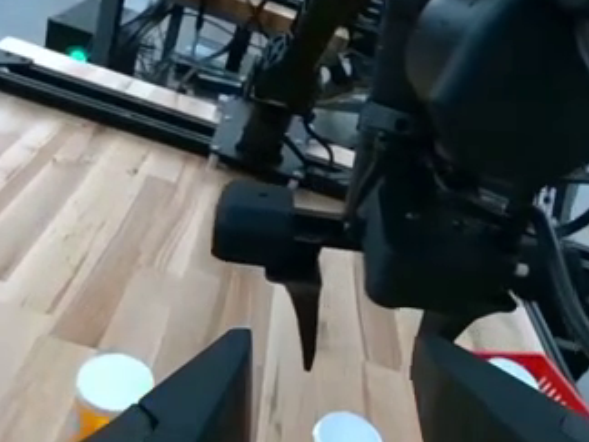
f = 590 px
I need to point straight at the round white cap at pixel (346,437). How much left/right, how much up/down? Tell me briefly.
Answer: Move 2.6 centimeters right and 17.6 centimeters down.
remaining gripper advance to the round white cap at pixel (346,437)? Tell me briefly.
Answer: About 21.7 centimeters.
